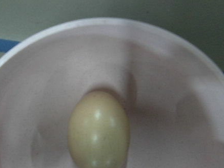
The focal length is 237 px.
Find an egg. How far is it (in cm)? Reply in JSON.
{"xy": [99, 134], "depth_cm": 15.1}
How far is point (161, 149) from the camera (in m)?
0.171
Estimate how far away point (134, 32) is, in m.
0.115
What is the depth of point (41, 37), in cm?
11.1
